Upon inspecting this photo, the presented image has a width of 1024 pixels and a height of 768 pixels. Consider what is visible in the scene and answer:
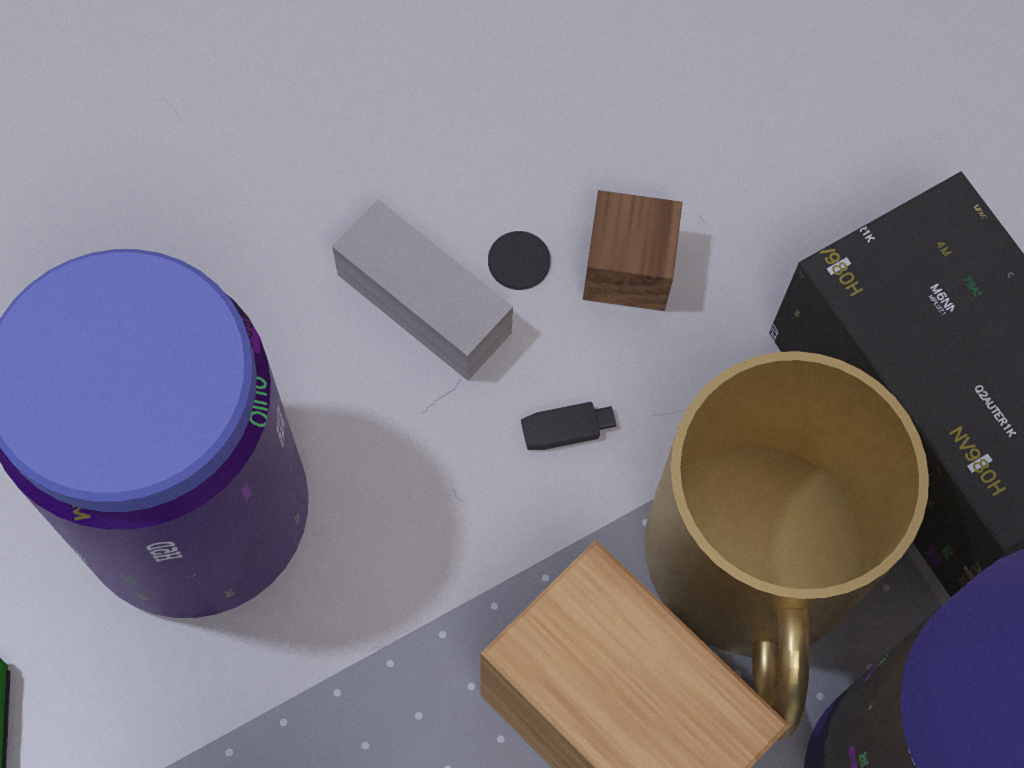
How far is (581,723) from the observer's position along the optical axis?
1.756ft

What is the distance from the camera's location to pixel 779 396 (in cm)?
59.7

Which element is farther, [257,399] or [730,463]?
[730,463]

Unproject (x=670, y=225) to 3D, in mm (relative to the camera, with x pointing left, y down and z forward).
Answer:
(-59, -59, 648)

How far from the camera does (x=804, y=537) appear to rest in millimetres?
637

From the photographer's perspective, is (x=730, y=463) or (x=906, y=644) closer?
(x=906, y=644)

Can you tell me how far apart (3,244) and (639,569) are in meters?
0.28

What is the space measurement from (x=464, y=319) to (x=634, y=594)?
13.9cm

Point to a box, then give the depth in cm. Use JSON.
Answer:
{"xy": [935, 355], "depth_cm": 59.2}

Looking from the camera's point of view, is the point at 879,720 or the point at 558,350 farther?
the point at 558,350

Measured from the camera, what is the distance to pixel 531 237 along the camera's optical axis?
67.9 cm

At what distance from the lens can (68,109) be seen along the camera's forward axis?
69.7 centimetres

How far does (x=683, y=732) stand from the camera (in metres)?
0.54

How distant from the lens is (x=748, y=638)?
599 millimetres

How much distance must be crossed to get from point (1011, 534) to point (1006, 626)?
0.528 ft

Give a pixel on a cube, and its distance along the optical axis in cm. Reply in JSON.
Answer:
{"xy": [632, 250], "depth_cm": 64.5}

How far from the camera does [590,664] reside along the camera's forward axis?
21.32 inches

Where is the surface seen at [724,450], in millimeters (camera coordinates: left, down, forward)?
(-79, 25, 648)

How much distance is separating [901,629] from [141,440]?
0.953 feet
